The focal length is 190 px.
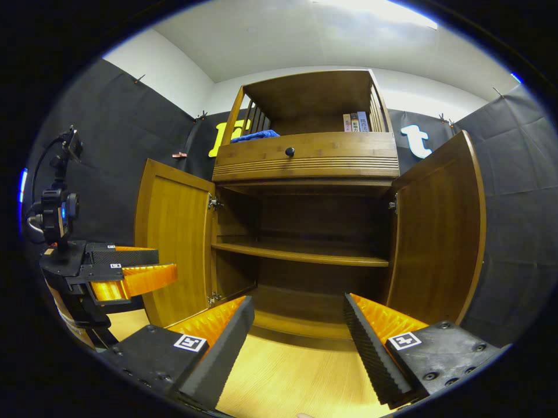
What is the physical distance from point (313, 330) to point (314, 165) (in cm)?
58.5

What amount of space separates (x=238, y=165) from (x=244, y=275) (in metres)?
0.507

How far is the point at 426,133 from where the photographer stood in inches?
31.14

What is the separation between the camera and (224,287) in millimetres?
618

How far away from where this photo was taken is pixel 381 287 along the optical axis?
0.410 metres

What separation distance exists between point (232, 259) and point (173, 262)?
0.897 feet

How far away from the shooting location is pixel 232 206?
665mm

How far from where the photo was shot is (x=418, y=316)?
0.661 feet

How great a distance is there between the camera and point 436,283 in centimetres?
18.2

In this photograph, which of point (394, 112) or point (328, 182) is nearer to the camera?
point (328, 182)

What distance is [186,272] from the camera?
47.1 cm

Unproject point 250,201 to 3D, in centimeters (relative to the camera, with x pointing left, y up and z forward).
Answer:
(11.8, 3.5, 77.2)

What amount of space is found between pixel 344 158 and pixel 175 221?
485 mm

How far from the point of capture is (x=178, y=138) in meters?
1.100

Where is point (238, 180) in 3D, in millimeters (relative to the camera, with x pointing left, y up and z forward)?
(127, 100, 567)

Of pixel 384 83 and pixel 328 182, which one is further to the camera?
pixel 384 83

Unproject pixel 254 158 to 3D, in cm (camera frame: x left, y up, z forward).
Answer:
(7.6, 17.8, 55.2)

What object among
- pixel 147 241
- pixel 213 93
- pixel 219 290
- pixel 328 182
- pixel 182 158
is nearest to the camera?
pixel 147 241

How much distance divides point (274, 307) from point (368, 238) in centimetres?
49.1

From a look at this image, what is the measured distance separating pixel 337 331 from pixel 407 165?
3.185ft

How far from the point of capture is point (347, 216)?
2.358 ft

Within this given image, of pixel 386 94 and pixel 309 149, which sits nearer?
pixel 309 149

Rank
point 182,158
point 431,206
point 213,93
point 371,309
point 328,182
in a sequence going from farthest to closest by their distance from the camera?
point 213,93 > point 182,158 > point 328,182 > point 431,206 > point 371,309
